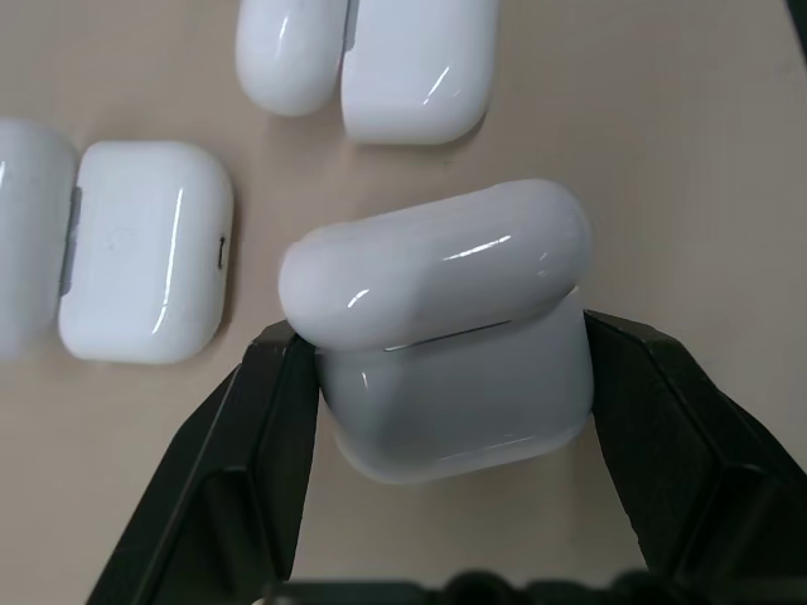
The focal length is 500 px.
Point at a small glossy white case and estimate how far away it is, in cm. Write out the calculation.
Position in the image: (135, 257)
Edge pixels: (108, 360), (117, 142)
Span in the image = √((117 − 108)² + (360 − 142)²) = 218 px
Real span ≈ 4.5 cm
Distance = focal length × real span ÷ span in the image = 500 × 4.5 ÷ 218 = 10.3 cm
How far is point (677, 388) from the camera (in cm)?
6.7
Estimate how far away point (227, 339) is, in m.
0.108
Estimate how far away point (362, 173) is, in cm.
10.8
